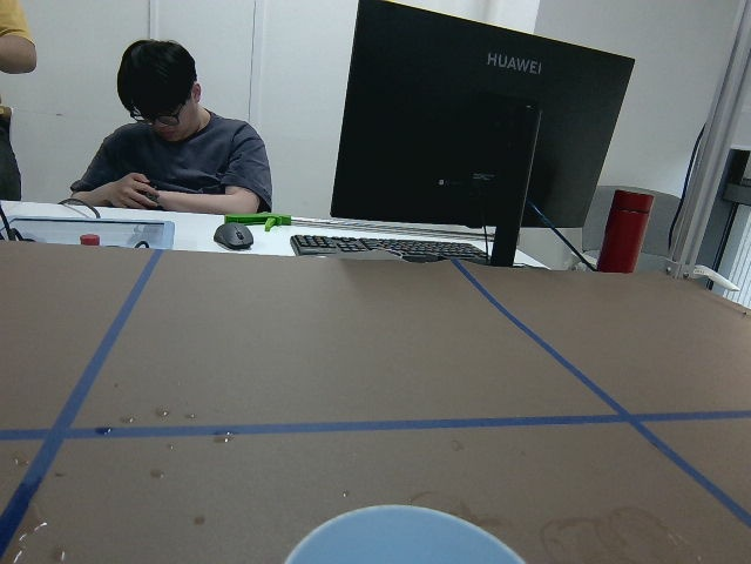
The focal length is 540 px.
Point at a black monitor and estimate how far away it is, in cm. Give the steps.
Position in the image: (450, 94)
Edge pixels: (463, 224), (497, 27)
Apparent span = sqrt((497 - 463)^2 + (224 - 27)^2) = 200 px
Real span ≈ 31.3 cm
Distance = focal length * real span / apparent span = 540 * 31.3 / 200 = 84.5 cm
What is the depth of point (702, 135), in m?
0.814
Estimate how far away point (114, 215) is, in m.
1.211
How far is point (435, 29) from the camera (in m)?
0.796
